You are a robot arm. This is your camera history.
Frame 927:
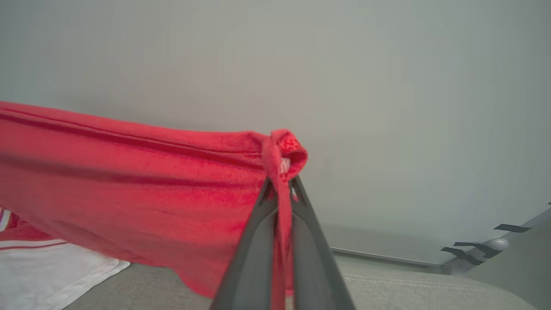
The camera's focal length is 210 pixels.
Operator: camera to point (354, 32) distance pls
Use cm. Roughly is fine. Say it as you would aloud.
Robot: twenty centimetres
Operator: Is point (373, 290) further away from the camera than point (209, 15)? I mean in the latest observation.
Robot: yes
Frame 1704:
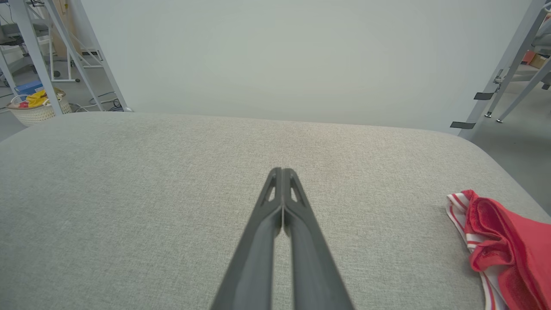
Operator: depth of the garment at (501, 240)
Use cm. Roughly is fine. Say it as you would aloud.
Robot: nineteen centimetres
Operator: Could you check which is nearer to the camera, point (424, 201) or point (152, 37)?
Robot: point (424, 201)
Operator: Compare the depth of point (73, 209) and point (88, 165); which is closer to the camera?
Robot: point (73, 209)
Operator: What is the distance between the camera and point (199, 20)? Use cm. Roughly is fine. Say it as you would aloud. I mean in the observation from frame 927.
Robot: twenty-one centimetres
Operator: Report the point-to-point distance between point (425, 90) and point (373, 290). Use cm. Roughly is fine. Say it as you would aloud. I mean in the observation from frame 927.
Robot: twenty-four centimetres
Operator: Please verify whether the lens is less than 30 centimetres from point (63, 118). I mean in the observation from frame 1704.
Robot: no
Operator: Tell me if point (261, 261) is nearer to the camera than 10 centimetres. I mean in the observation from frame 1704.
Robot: yes
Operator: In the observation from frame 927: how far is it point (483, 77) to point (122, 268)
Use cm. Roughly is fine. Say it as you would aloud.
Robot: forty-six centimetres
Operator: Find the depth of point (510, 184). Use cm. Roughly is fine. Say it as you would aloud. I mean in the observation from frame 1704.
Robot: thirty-three centimetres
